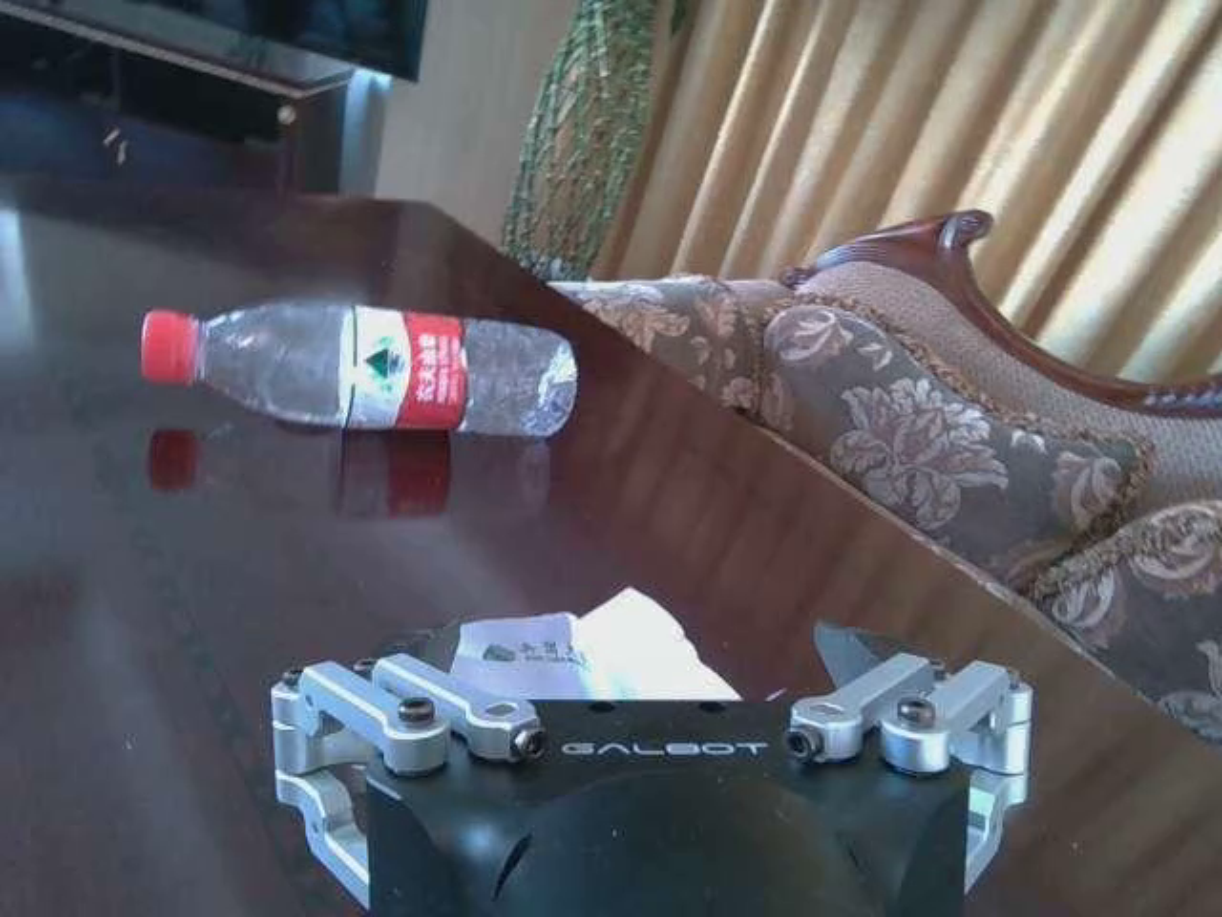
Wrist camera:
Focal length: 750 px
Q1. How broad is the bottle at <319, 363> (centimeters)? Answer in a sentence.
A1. Edge to edge, the bottle at <319, 363> spans 5.9 cm.

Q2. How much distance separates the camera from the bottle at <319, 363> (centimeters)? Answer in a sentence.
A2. The bottle at <319, 363> has a depth from the camera of 35.4 cm.

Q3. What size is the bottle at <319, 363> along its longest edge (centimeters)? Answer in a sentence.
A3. Tip to tip, the bottle at <319, 363> measures about 20.9 cm.

